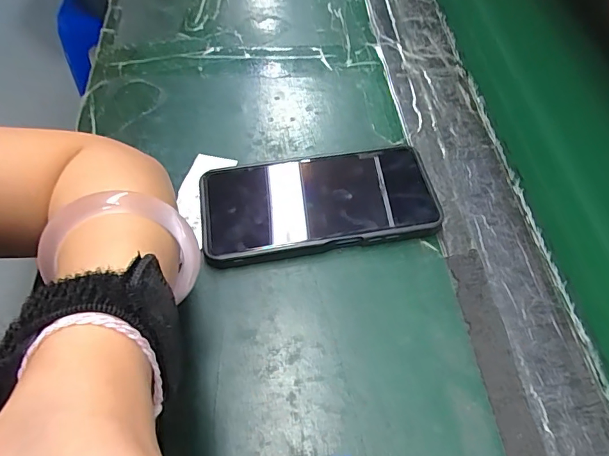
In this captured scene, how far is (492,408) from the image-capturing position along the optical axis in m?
0.237

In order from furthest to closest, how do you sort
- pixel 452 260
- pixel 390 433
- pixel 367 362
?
pixel 452 260 → pixel 367 362 → pixel 390 433

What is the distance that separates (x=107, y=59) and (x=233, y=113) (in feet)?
0.545

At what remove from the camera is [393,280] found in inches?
11.39

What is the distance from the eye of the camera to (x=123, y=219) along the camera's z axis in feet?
0.659

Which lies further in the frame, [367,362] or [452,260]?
[452,260]

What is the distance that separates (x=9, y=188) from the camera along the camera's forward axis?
0.213m

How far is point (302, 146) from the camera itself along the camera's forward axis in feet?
1.199

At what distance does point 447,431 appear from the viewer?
0.231 metres

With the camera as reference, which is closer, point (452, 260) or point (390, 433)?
point (390, 433)

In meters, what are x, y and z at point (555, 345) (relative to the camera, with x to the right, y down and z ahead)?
(0.155, 0.073, 0.256)

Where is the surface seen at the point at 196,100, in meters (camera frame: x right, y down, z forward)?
(-0.101, -0.119, 0.417)

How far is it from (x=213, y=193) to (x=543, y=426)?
0.856 feet

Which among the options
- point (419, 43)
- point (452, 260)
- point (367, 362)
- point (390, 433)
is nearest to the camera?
point (390, 433)

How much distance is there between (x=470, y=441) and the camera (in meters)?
0.227

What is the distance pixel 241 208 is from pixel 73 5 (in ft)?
4.383

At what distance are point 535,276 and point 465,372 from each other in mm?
87

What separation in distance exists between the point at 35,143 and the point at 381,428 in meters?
0.245

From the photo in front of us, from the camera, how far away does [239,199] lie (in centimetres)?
31.7

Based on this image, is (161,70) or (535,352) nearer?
(535,352)

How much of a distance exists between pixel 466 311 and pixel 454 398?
0.058 meters

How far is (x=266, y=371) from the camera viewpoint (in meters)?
0.254

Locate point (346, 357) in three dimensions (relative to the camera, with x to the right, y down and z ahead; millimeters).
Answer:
(26, 79, 259)
